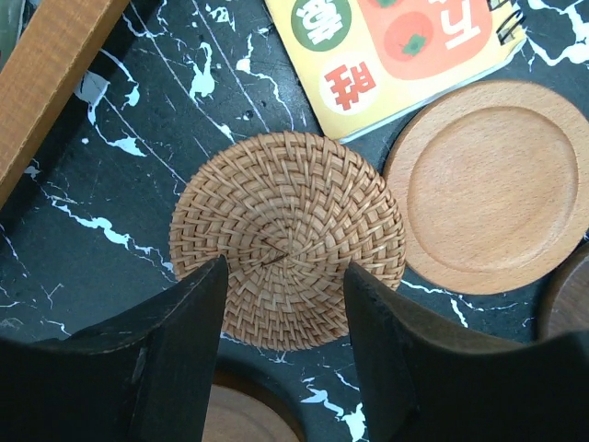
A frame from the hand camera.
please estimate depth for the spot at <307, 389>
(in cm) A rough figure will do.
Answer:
~18 cm
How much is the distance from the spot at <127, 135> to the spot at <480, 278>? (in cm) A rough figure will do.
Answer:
~16 cm
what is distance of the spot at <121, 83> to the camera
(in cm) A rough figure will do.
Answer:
~15 cm
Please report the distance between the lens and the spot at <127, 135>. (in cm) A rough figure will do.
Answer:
~15 cm
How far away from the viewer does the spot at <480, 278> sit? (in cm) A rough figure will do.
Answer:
~16 cm
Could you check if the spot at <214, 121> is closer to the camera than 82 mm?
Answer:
no
